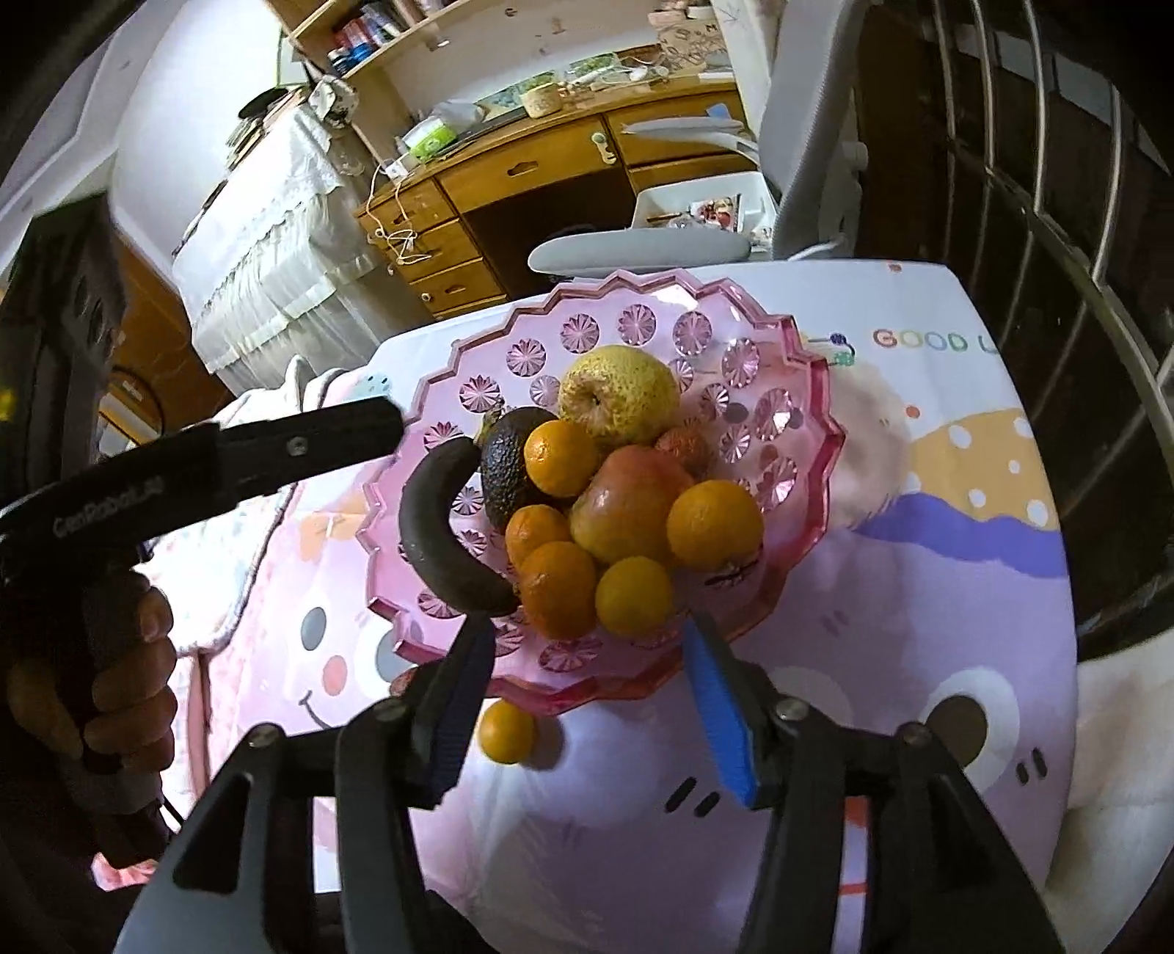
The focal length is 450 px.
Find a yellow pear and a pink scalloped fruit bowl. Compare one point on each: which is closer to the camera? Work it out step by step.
Yellow pear: pixel (620, 386), depth ≈ 23.5 cm
Pink scalloped fruit bowl: pixel (662, 309), depth ≈ 27.8 cm
Depths: 23.5 < 27.8
Answer: yellow pear
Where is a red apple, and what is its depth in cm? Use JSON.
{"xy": [626, 508], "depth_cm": 20.0}
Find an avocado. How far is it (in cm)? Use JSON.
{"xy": [508, 459], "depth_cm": 25.7}
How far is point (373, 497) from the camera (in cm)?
26.7
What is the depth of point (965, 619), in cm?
16.7
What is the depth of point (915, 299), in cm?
26.8
